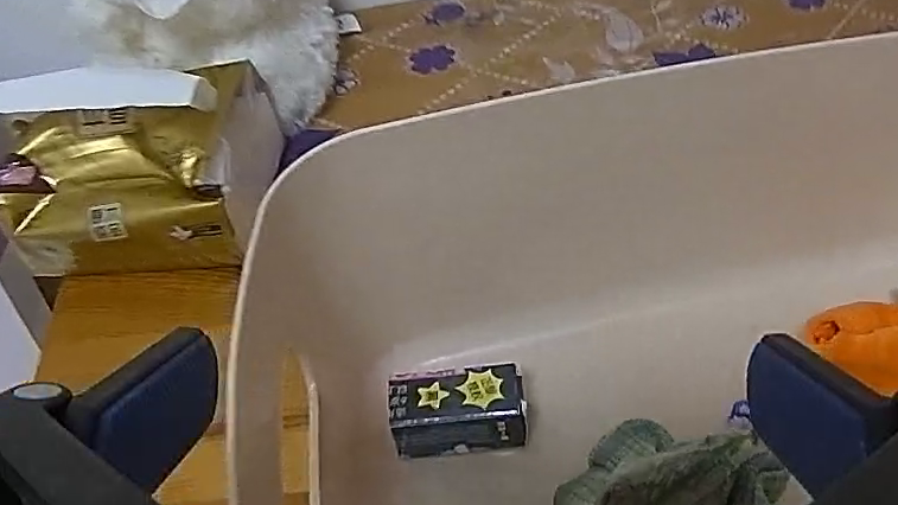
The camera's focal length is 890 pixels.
The dark box, length end to end?
1) 83mm
2) 51mm
2

From where this photo was taken, how far away is the dark box?
1) 1422mm
2) 321mm
3) 675mm
2

